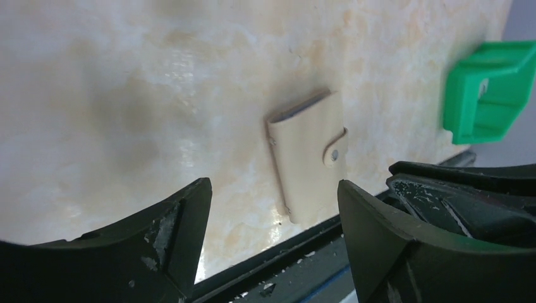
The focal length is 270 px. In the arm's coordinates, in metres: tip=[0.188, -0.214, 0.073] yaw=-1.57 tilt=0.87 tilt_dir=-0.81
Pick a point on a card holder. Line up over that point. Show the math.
Card holder: at (308, 132)
Going straight down, the gripper lands at: (216, 158)
Gap right in the image ≈ 0.078 m
Gap up in the image ≈ 0.010 m
Image right, in the arm's axes = (cos(yaw), sin(yaw)) = (cos(-1.57), sin(-1.57)) = (0.001, -1.000)
Image up, in the arm's axes = (-sin(yaw), cos(yaw)) = (1.000, 0.001)
Move = gap right × image right + gap up × image up = 0.078 × (0.001, -1.000) + 0.010 × (1.000, 0.001) = (0.010, -0.078) m
Goal = tip + move = (0.188, -0.214) + (0.010, -0.078) = (0.198, -0.292) m
Length of the move = √(0.010² + (-0.078)²) = 0.079 m
Lined up before the move (within 0.02 m)? 0.079 ≥ 0.02, so no
